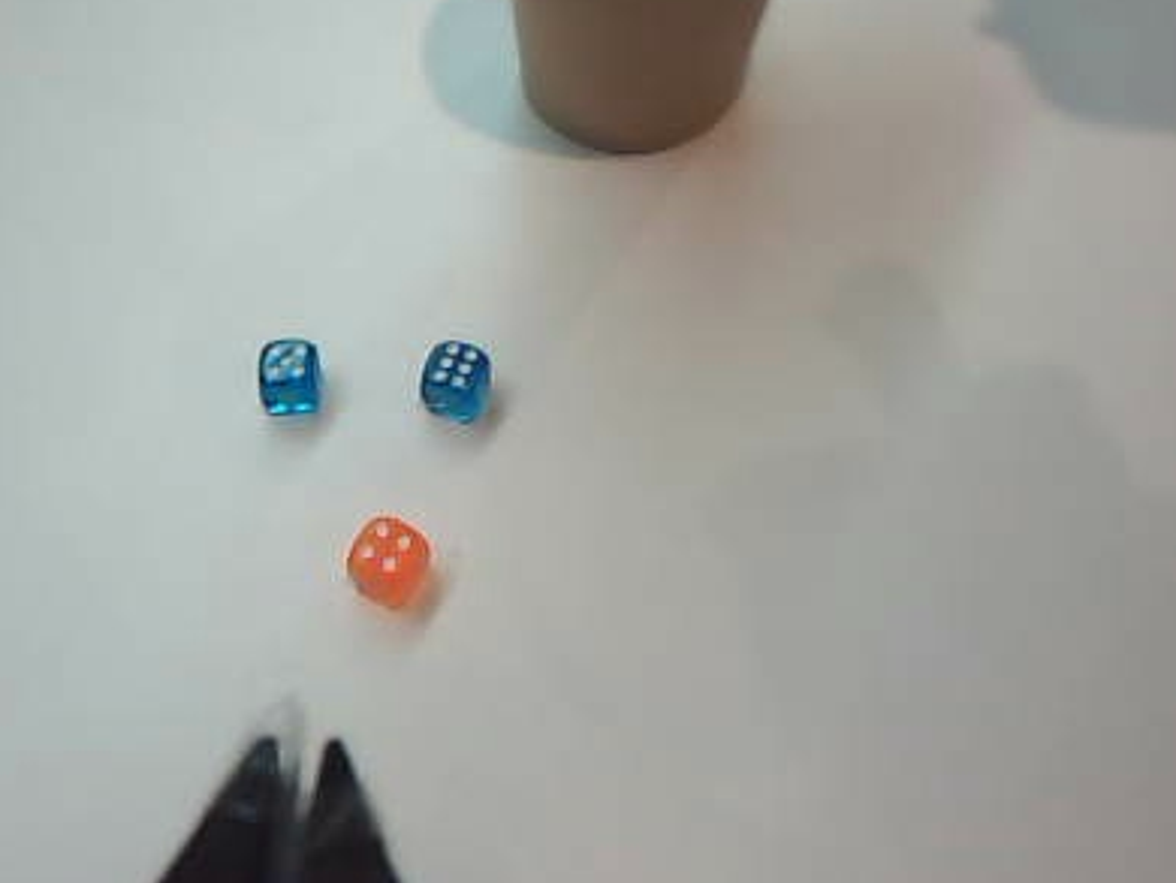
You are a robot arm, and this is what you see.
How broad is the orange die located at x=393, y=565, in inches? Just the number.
0.6
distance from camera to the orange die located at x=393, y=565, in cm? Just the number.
24.7
